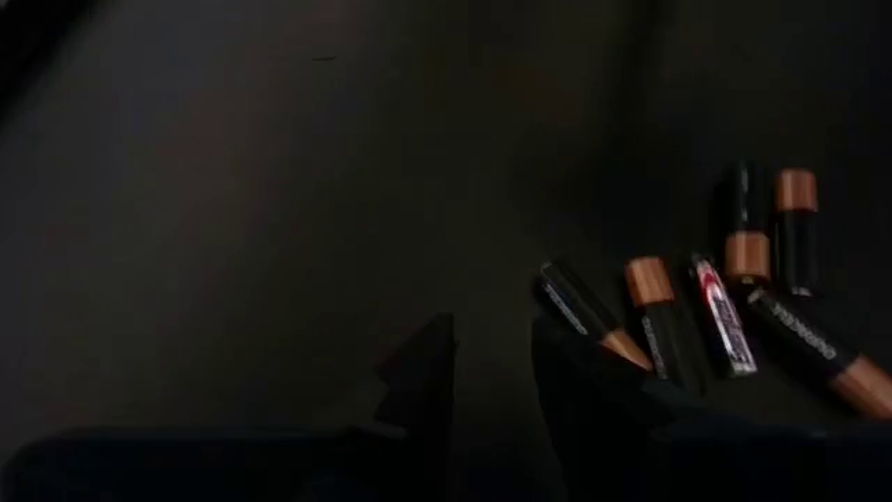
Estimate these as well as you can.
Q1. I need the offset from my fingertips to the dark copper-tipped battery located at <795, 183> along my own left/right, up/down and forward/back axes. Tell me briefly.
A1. About 0.119m right, 0.023m up and 0.070m forward.

